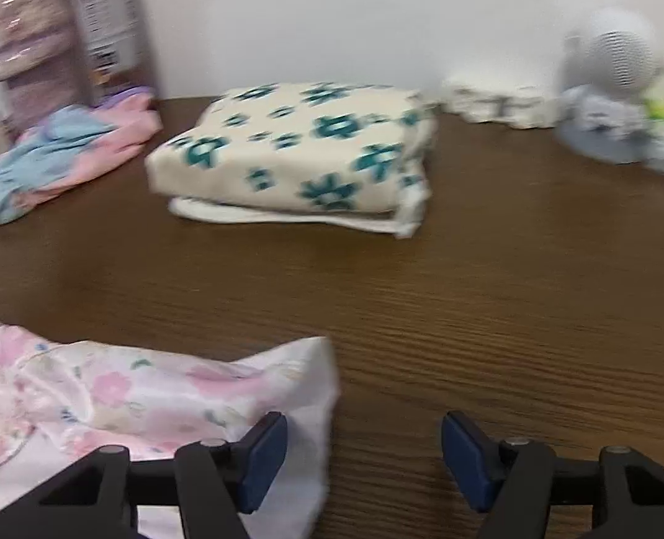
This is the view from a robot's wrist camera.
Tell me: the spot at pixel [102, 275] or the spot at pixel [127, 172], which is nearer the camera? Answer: The spot at pixel [102, 275]
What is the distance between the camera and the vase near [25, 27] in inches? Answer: Approximately 16.8in
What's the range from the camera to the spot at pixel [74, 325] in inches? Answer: Approximately 9.4in
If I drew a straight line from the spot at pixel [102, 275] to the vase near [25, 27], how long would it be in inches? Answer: Approximately 16.6in
